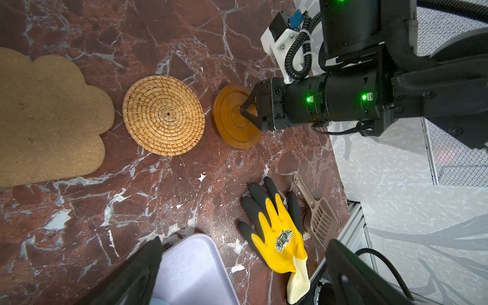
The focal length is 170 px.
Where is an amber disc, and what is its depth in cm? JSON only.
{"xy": [232, 119], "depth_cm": 29.8}
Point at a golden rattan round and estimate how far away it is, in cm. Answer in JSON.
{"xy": [163, 114], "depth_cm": 23.8}
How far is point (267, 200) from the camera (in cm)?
30.4
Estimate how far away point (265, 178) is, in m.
0.329
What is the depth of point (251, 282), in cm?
30.2
